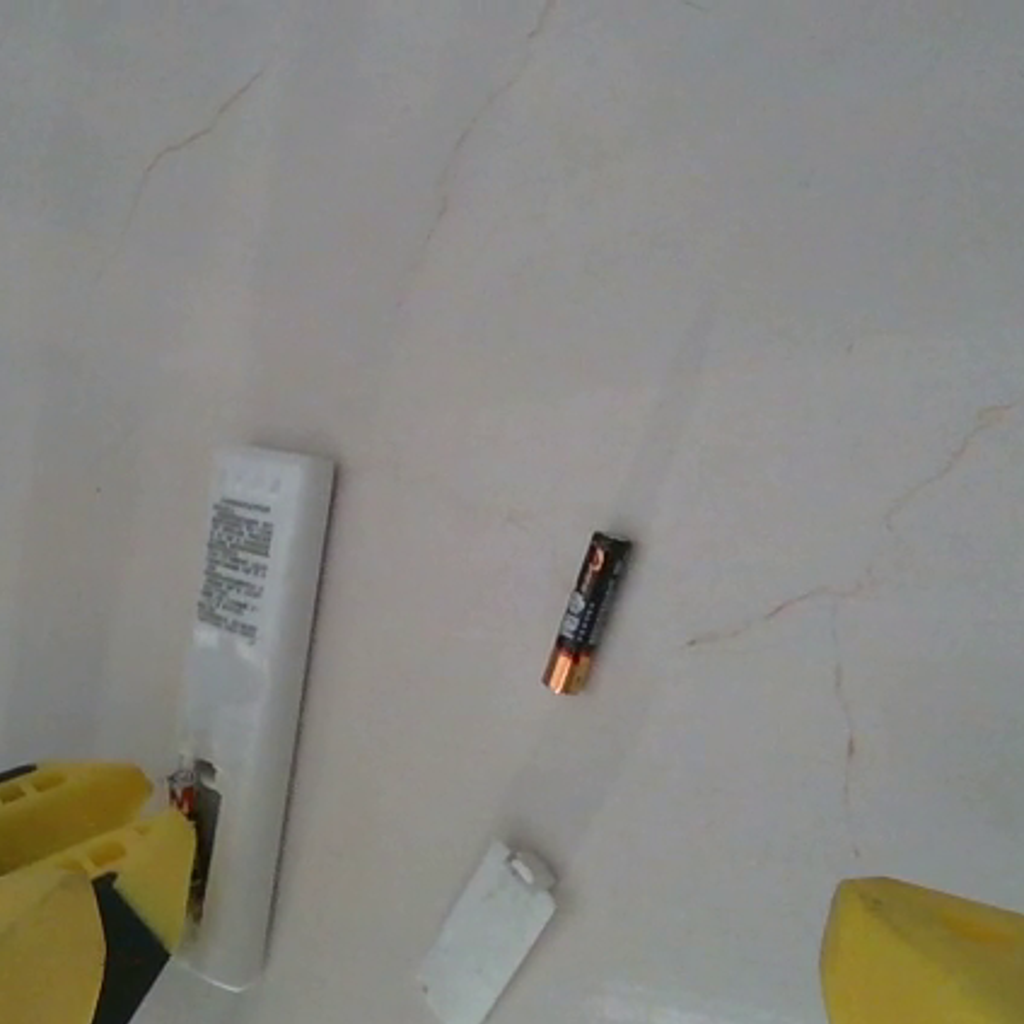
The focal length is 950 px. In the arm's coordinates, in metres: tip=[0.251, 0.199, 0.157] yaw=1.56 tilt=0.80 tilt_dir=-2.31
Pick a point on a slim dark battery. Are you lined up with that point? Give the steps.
Slim dark battery: at (568, 665)
Spot straight below the gripper: (860, 753)
Offset right in the picture: about -0.069 m
Offset up in the picture: about 0.017 m
Picture right, in the arm's axes = (cos(yaw), sin(yaw)) = (cos(1.56), sin(1.56)) = (0.011, 1.000)
Picture up, in the arm's axes = (-sin(yaw), cos(yaw)) = (-1.000, 0.011)
Move = offset right * picture right + offset up * picture up = -0.069 * (0.011, 1.000) + 0.017 * (-1.000, 0.011) = (-0.018, -0.069) m
Target = tip + move = (0.251, 0.199) + (-0.018, -0.069) = (0.233, 0.130) m
Length of the move = sqrt((-0.018)^2 + (-0.069)^2) = 0.071 m
Lined up (within 0.02 m)? 0.071 >= 0.02, so no
